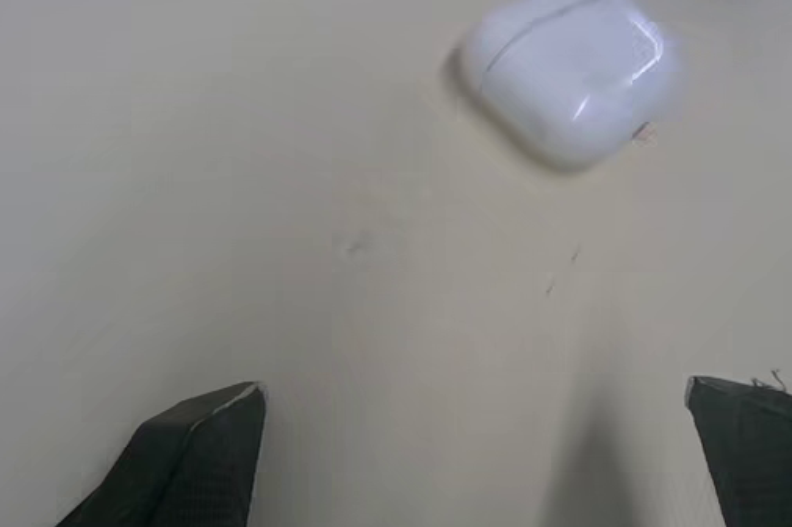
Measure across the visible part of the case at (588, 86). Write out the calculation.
Actual size: about 4.7 cm
Edges: (507, 4), (636, 134)
Size in the image = sqrt((636 - 507)^2 + (134 - 4)^2) = 183 px
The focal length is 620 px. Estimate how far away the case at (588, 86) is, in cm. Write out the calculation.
Distance from the camera = focal length * actual size / size in the image = 620 * 4.7 / 183 = 15.9 cm
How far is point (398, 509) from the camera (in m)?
0.106
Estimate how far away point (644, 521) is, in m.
0.117
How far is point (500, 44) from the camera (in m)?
0.151
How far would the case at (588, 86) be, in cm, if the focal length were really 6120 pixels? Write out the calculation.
Distance from the camera = focal length * actual size / size in the image = 6120 * 4.7 / 183 = 157.2 cm
